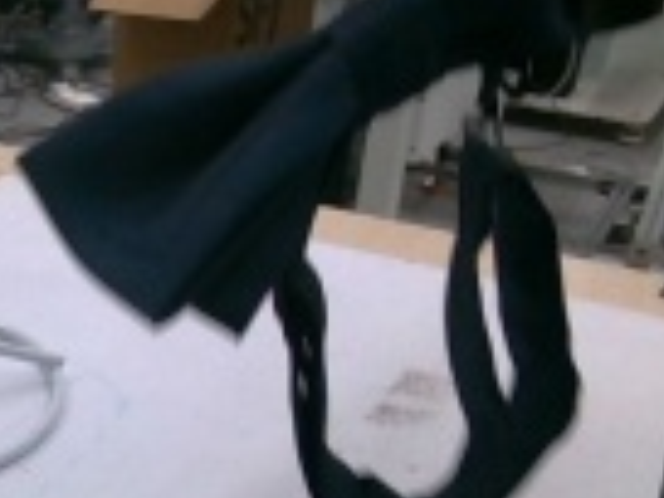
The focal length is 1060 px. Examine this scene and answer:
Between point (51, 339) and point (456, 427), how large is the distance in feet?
0.56

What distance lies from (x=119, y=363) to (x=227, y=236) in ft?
0.93

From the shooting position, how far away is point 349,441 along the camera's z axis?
0.41 meters

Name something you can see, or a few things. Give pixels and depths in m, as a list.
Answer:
- neck strap [432,432]: 0.422 m

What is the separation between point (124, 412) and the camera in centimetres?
40.1

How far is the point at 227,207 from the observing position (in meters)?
0.17

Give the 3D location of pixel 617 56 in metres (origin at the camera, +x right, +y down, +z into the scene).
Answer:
(0.867, -0.597, 3.807)

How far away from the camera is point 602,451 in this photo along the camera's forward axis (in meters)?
0.43

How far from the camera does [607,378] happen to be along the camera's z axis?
485 mm

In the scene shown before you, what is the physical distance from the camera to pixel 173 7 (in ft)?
7.26

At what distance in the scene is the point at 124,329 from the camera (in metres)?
0.47

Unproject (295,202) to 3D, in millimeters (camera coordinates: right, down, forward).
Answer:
(-6, -7, 172)

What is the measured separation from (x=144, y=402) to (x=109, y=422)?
0.072 ft

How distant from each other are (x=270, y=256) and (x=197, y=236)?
0.01 m

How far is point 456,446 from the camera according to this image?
0.41 m
